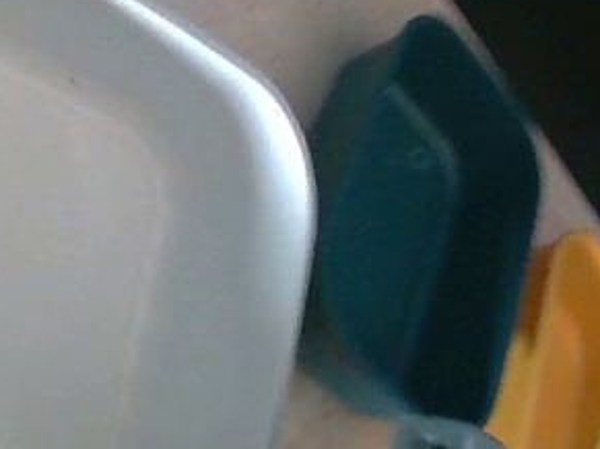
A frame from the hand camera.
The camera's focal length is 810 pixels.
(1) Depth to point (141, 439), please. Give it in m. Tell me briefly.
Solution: The camera is separated from point (141, 439) by 0.347 m.
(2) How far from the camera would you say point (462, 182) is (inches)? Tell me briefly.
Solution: Point (462, 182) sits 23.8 in from the camera.
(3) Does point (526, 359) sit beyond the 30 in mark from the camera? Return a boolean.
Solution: false
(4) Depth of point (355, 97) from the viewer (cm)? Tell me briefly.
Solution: From the viewpoint of this photo, point (355, 97) is 48.0 cm away.
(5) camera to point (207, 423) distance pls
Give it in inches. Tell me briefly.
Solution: The range from the camera to point (207, 423) is 12.5 in.
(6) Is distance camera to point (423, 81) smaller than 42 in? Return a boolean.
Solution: true
